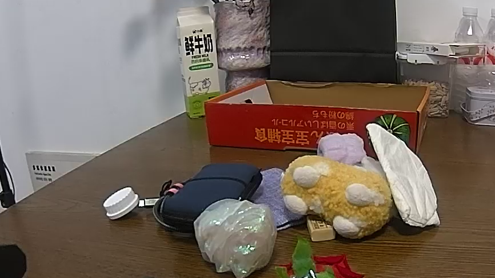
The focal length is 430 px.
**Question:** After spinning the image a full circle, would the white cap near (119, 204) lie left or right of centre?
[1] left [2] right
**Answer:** 1

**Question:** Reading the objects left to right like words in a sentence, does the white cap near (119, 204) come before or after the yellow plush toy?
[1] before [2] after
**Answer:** 1

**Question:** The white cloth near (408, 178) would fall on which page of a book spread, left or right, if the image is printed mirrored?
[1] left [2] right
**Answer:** 1

